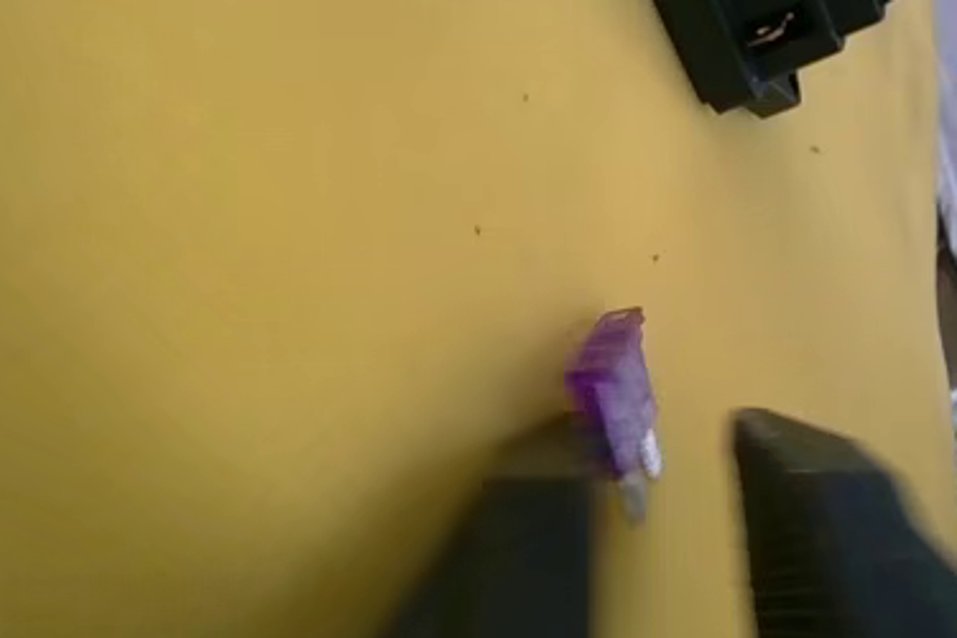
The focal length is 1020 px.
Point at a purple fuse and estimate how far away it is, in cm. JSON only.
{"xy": [616, 389], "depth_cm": 9.7}
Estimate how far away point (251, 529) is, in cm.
6.9
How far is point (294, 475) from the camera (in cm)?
7.3
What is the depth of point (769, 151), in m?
0.183
